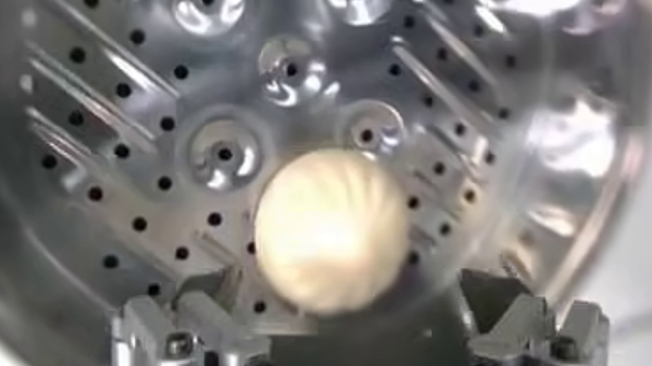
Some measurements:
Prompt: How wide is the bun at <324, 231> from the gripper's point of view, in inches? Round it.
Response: 3 in.

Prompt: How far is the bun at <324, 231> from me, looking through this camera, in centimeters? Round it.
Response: 26 cm.

